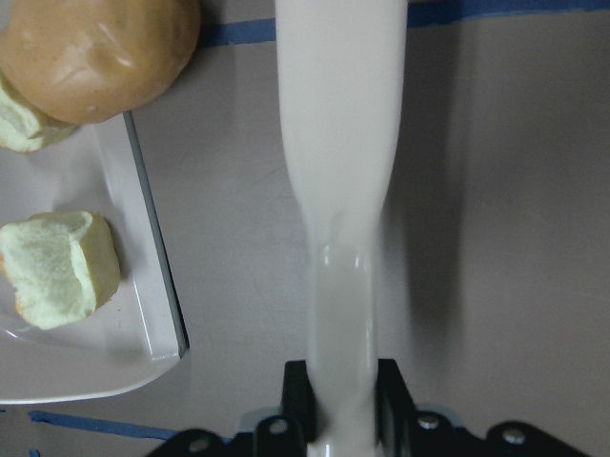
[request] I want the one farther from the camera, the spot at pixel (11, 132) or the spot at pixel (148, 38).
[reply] spot at pixel (11, 132)
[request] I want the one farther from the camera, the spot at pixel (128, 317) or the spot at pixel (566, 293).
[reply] spot at pixel (128, 317)
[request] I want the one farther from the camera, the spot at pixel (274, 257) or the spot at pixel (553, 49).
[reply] spot at pixel (274, 257)
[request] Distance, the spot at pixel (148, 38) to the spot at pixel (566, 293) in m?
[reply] 0.22
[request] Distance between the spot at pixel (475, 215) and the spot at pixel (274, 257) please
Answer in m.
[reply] 0.10
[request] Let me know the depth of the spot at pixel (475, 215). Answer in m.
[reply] 0.21
